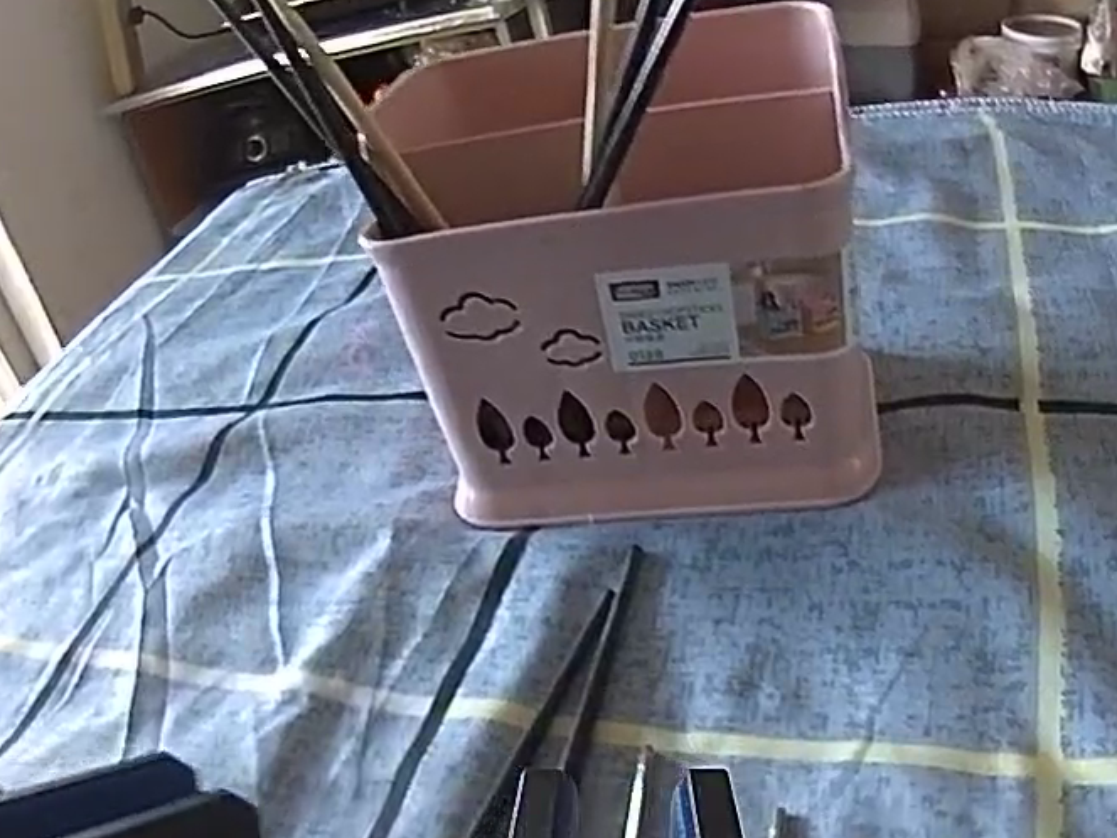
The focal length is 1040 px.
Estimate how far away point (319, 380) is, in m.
0.460
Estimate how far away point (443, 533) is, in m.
0.354
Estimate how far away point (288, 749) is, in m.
0.293
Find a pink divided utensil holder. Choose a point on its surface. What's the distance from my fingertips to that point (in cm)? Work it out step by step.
Where the fingertips would meet: at (624, 829), depth ≈ 12.9 cm
Pink divided utensil holder: at (728, 397), depth ≈ 31.5 cm
Forward = object depth - fingertip depth = 31.5 - 12.9 = 18.6 cm
Right of the fingertips ≈ 3.3 cm
Down from the fingertips ≈ -8.1 cm
Straight-line distance = √(forward² + right² + down²) = √(18.6² + 3.3² + (-8.1)²) = 20.6 cm
